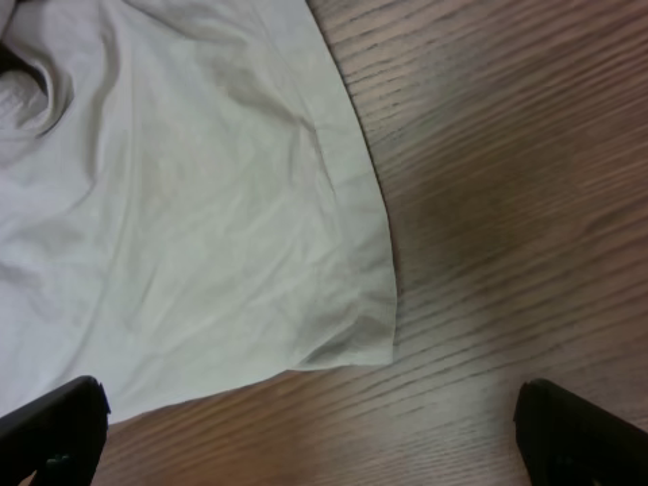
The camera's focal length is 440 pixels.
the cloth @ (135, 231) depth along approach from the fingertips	21.3 cm
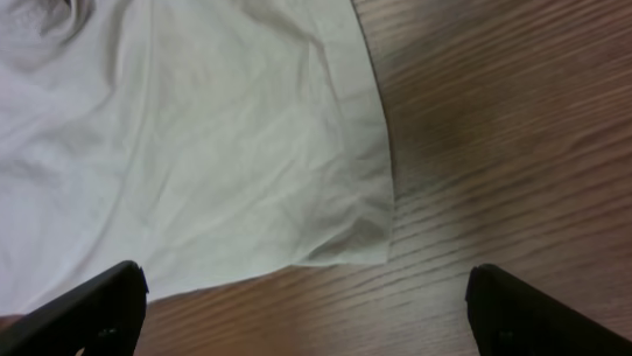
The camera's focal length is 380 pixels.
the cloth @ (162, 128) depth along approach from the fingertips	19.3 cm
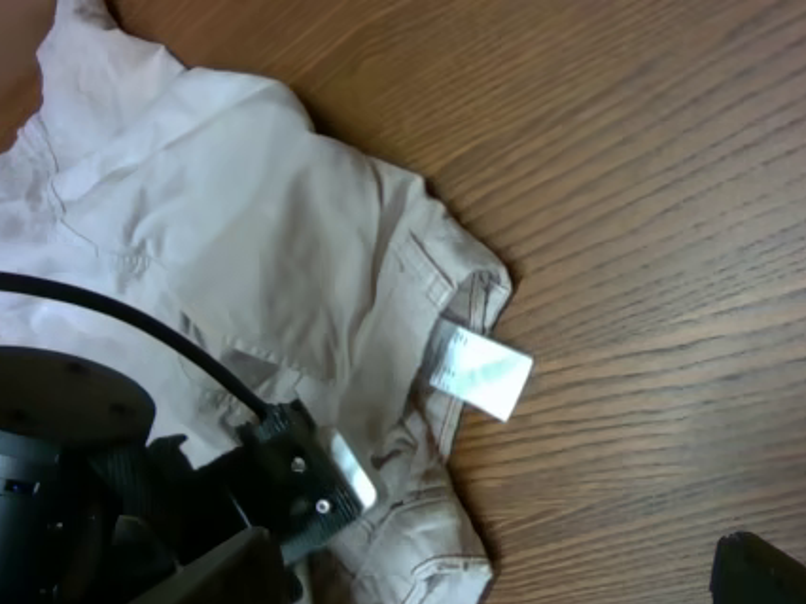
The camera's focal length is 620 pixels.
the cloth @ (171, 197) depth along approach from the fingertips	35.4 cm
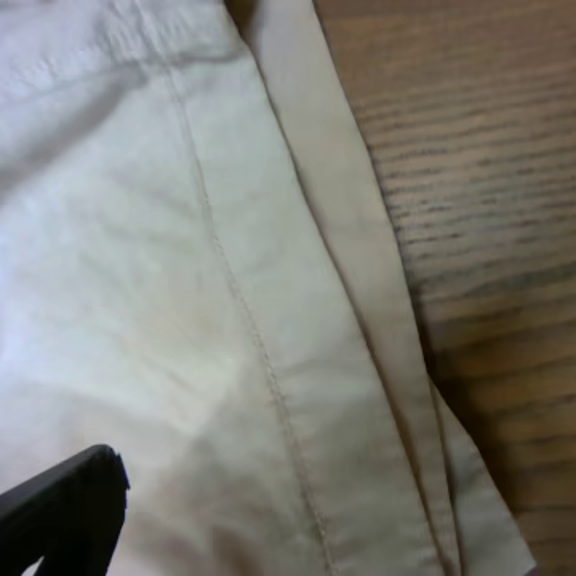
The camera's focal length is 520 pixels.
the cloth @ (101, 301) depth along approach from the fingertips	9.1 cm
